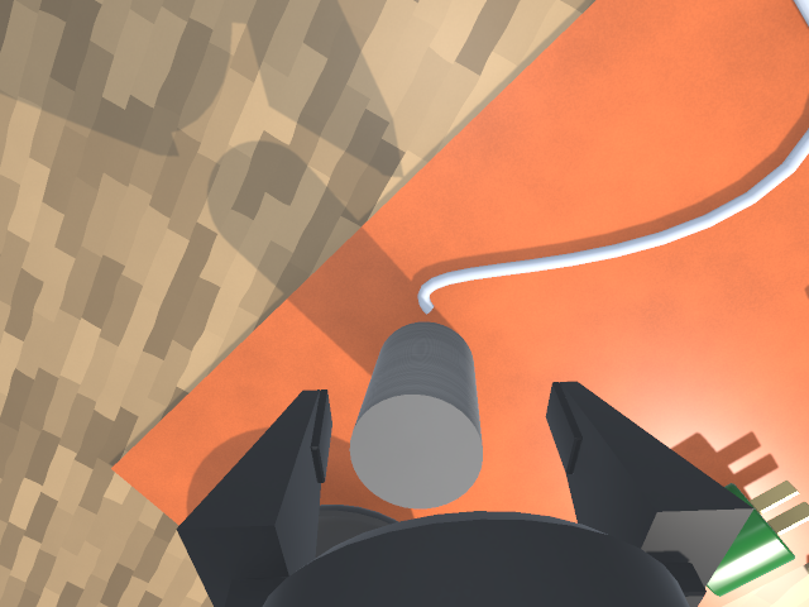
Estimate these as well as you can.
Taken left-right from the claw, the plug is located 121 millimeters right.
The sideways correction needed to align the end effector with the spot at (17, 371) is 182 millimeters left.
Along where the gripper points, the separation between its tips and the spot at (641, 94) is 73 millimeters.
The lateral shift required before the jaws line up with the cylinder is 5 millimeters left.
Relative to the gripper, the spot at (212, 362) is on the left.
For the fingertips to be even with the spot at (17, 371), the arm must advance 73 millimeters.
